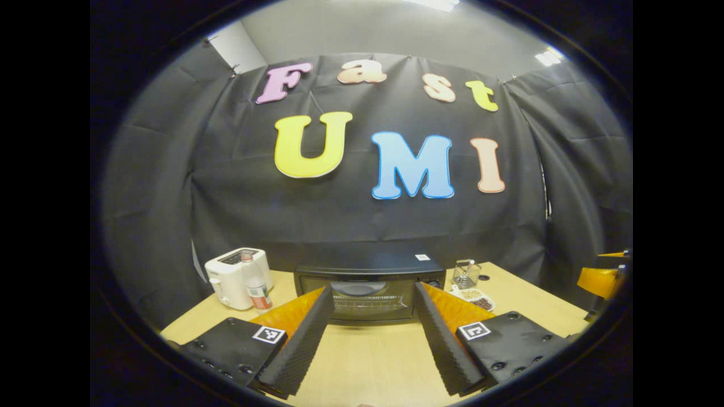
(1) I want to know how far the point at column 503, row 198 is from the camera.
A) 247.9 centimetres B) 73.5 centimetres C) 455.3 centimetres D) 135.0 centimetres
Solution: B)
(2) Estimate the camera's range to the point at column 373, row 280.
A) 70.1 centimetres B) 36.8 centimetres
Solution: B)
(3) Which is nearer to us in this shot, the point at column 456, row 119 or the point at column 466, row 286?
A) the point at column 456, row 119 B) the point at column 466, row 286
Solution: B)
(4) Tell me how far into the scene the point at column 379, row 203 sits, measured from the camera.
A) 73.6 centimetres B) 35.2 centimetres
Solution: A)
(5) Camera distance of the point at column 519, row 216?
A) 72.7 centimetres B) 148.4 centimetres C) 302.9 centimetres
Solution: A)
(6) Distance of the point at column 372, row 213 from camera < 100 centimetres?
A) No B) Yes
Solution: B)
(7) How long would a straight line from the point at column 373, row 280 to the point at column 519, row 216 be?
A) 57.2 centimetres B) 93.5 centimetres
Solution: B)
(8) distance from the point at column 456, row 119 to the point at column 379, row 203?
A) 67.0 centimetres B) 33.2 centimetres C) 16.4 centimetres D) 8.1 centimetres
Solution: A)
